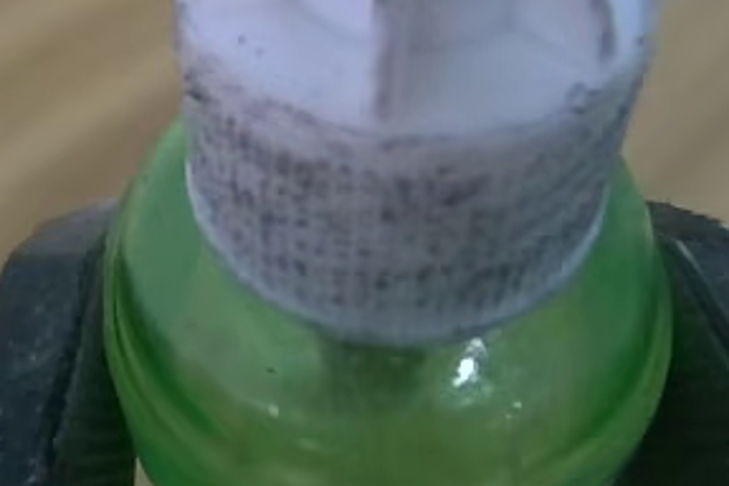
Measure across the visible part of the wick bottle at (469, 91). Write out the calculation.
True span ≈ 2.5 cm
Opposite edges: (183, 91), (636, 91)
Apparent span = 636 − 183 = 453 px
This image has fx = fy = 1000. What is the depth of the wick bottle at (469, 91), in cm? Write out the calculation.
Depth = focal length × true span ÷ apparent span = 1000 × 2.5 ÷ 453 = 5.5 cm
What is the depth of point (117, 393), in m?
0.072
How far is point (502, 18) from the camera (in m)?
0.052
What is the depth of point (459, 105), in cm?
5.2
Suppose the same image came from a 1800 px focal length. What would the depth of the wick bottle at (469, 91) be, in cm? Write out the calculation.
Depth = focal length × true span ÷ apparent span = 1800 × 2.5 ÷ 453 = 9.9 cm
